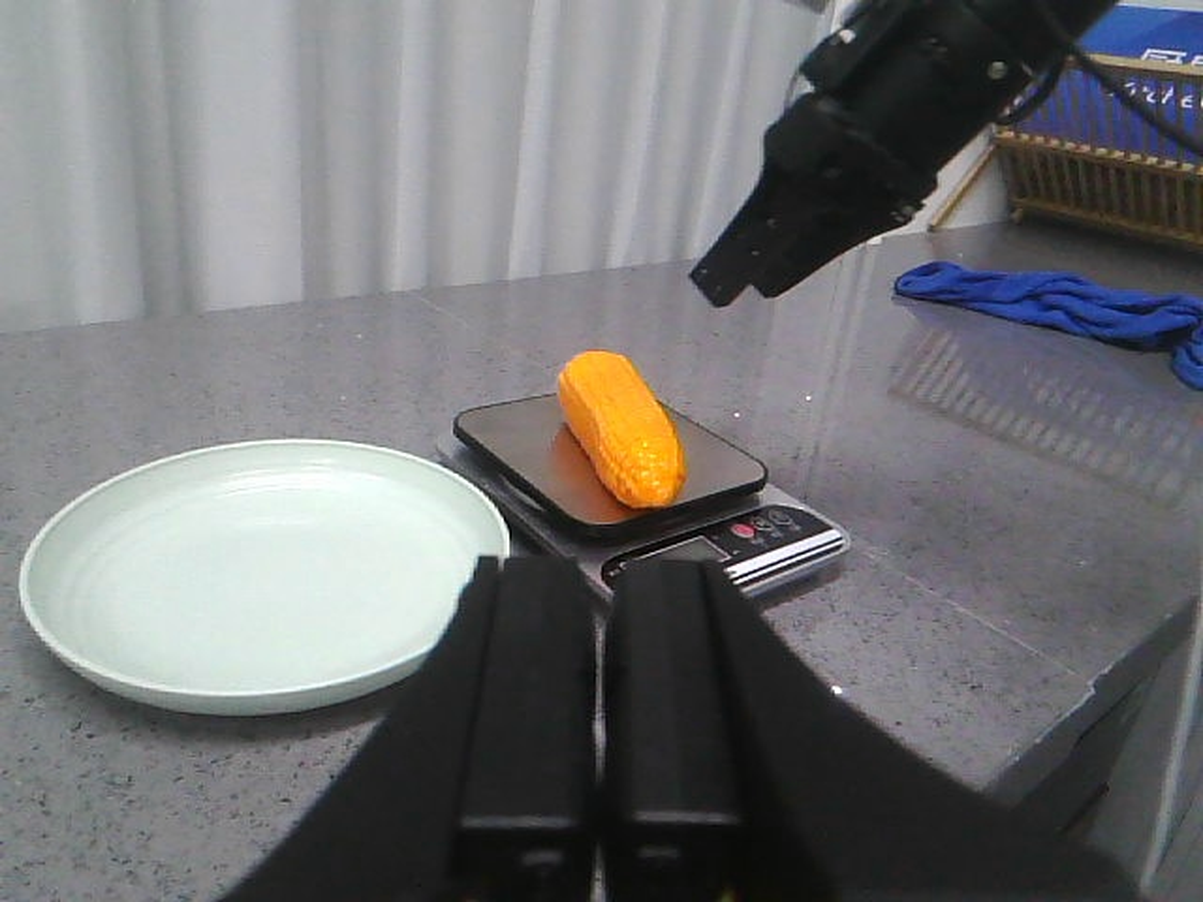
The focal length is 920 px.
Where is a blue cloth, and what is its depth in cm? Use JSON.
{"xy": [1141, 320], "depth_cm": 89.7}
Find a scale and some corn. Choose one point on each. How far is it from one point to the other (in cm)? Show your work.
Scale: pixel (515, 450), depth ≈ 49.3 cm
Corn: pixel (621, 423), depth ≈ 46.1 cm
Offset in the image plane ≈ 5.8 cm
Depth offset = 49.3 - 46.1 = 3.2 cm
Distance = sqrt(offset in the image plane^2 + depth offset^2) = sqrt(5.8^2 + 3.2^2) = 6.6 cm
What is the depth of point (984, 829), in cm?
6.4
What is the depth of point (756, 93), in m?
0.995
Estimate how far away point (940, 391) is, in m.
0.732
